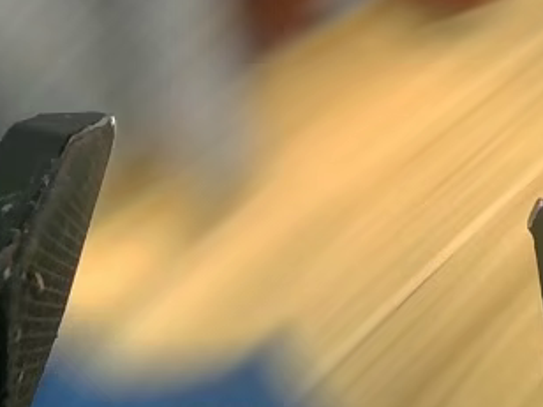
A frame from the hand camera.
Can you tell if the point at column 74, row 233 is closer to the camera than the point at column 300, row 122?
(A) Yes
(B) No
A

The point at column 13, row 318 vs the point at column 245, row 207: is the first one nearer the camera?
(A) No
(B) Yes
B

need distance the point at column 300, row 122 to the point at column 74, row 233
(A) 30 cm
(B) 16 cm
B

please estimate depth for the point at column 291, row 300
(A) 37 cm
(B) 63 cm
(C) 21 cm
(D) 12 cm
C

If I'm looking through this camera, how far away is the point at column 267, row 166?
(A) 40 cm
(B) 13 cm
(C) 23 cm
C

